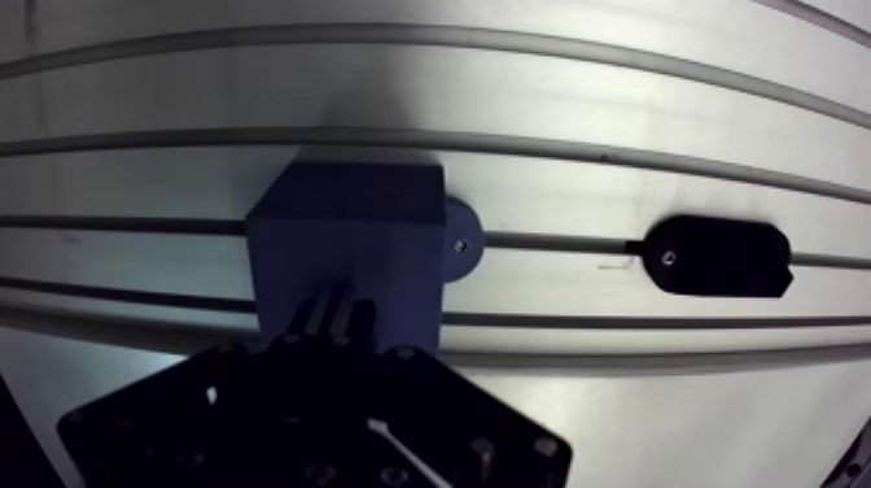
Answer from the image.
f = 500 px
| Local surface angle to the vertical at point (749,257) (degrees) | 57 degrees |
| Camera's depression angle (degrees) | 64 degrees |
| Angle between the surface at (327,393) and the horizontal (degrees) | 83 degrees |
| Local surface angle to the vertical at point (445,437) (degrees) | 34 degrees |
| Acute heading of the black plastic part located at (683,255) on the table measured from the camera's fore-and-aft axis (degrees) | 87 degrees |
